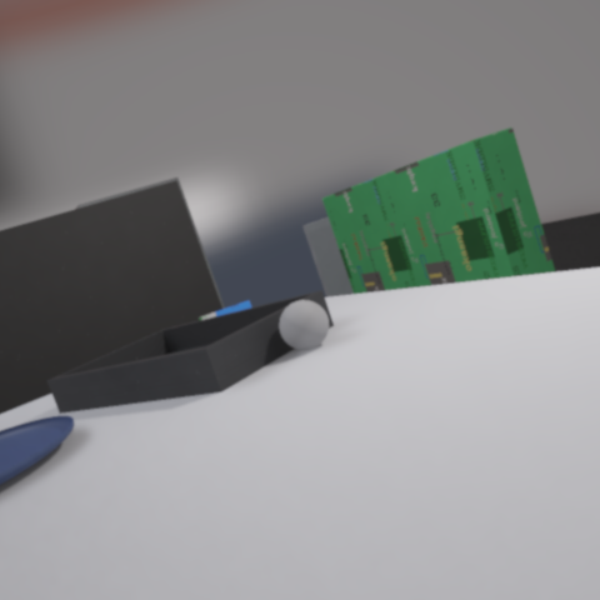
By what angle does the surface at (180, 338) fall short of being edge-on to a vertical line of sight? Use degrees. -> 0°.
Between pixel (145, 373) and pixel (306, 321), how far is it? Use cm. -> 13.8 centimetres.
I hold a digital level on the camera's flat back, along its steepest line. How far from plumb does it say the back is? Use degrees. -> 7°.
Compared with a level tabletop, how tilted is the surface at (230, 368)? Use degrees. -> 90°.
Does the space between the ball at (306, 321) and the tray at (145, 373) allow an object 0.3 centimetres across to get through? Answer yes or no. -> Yes.
